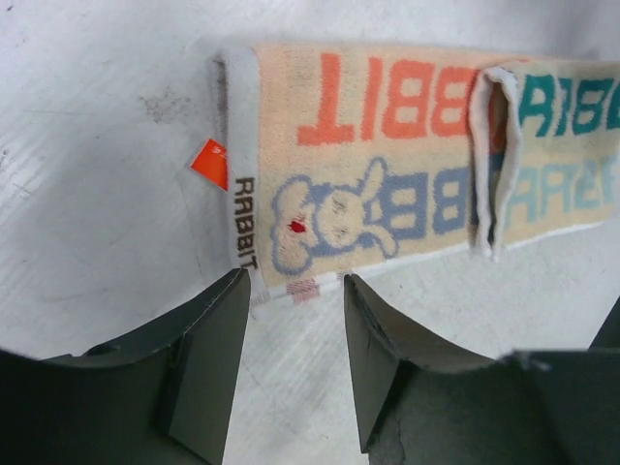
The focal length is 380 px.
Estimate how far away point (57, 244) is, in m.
0.149
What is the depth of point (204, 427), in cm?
9.3
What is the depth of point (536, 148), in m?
0.258
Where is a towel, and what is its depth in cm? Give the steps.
Pixel: (554, 186)
Opposite edges: (544, 61), (544, 235)
Span in pixels = 235 - 61 = 174 px
Physical span: about 12.5 cm
Depth = focal length * physical span / span in pixels = 380 * 12.5 / 174 = 27.3 cm
